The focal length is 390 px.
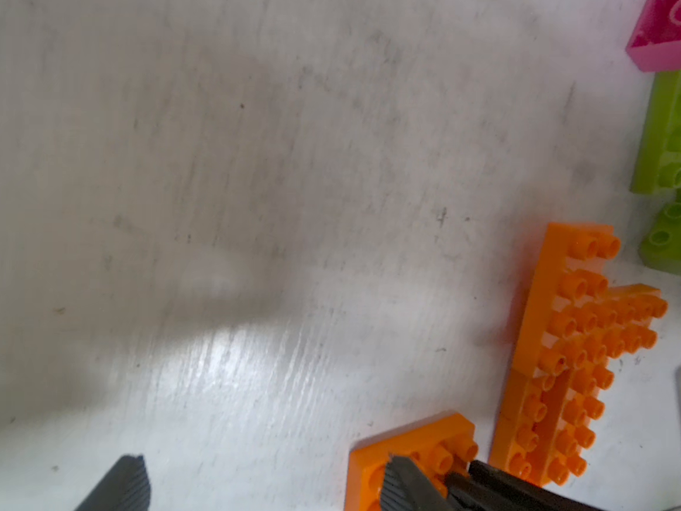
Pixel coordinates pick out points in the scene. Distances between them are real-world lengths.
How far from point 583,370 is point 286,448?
0.148m

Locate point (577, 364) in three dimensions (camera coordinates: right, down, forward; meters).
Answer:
(0.103, 0.046, 0.200)

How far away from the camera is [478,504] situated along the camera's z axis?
179mm

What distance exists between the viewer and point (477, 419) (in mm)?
209

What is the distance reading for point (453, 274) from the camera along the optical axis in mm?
171

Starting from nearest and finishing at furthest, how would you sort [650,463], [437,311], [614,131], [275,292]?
1. [275,292]
2. [437,311]
3. [614,131]
4. [650,463]

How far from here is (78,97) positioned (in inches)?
3.18

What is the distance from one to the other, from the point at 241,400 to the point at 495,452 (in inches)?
5.92

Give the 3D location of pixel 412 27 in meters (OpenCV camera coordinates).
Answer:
(0.021, -0.067, 0.130)

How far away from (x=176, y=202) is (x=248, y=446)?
0.085m

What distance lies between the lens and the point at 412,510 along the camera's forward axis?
8.6 cm

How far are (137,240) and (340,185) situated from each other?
0.065 metres

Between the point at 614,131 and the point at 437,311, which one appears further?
the point at 614,131

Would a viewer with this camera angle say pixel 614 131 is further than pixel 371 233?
Yes

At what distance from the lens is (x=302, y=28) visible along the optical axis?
10.9cm

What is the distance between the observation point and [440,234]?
0.160 meters

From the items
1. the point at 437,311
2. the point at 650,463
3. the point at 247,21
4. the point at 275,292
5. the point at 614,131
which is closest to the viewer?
the point at 247,21

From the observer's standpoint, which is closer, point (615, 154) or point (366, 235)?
point (366, 235)

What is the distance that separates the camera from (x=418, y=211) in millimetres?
151

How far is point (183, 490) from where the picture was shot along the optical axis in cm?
12.3

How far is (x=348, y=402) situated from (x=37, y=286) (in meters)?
0.115

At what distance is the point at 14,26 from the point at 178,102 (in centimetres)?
3.7

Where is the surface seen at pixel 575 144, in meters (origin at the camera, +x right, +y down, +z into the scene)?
(0.100, -0.045, 0.196)
